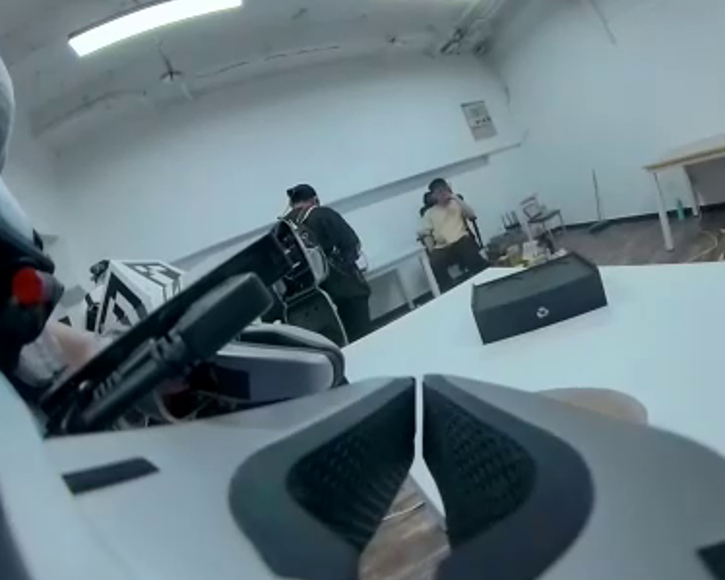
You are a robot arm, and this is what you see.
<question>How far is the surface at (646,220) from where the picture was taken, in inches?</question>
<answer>90.0 inches.</answer>
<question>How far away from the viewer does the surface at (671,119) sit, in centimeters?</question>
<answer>152.3 centimeters.</answer>
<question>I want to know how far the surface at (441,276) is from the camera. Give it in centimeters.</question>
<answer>298.9 centimeters.</answer>
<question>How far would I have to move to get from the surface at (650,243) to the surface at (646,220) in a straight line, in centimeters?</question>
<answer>79.5 centimeters.</answer>
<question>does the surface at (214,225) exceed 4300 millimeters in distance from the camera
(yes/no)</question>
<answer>No.</answer>
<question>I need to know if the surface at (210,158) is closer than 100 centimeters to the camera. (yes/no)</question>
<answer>No.</answer>
